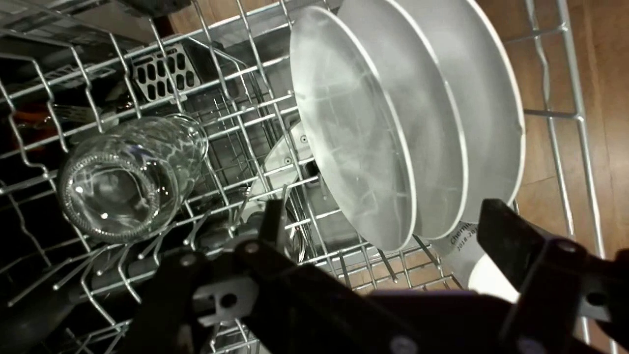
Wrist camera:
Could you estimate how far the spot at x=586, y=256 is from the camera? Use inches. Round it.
I'd say 4in.
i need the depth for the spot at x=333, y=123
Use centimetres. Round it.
Roughly 32cm from the viewpoint.
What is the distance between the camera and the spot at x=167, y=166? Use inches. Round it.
The camera is 10in from the spot at x=167, y=166.
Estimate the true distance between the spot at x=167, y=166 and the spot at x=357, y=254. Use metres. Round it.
Roughly 0.25m in a straight line.
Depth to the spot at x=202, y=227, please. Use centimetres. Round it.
The depth is 42cm.
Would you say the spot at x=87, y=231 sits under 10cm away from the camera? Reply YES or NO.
NO
